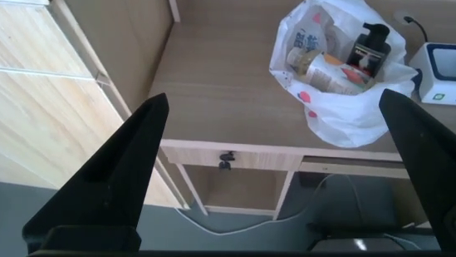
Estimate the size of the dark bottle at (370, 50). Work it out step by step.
Real size: about 8.9 cm
Opposite edges: (361, 70), (382, 25)
Size in pixels = sqrt((382 - 361)^2 + (70 - 25)^2) = 50 px
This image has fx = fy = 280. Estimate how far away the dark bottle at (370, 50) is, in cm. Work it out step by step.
Depth = focal length * real size / size in pixels = 280 * 8.9 / 50 = 49.8 cm
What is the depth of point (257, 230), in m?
1.079
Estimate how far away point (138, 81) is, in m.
0.559
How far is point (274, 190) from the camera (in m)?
1.057
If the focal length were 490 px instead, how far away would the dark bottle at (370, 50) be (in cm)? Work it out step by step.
Depth = focal length * real size / size in pixels = 490 * 8.9 / 50 = 87.2 cm
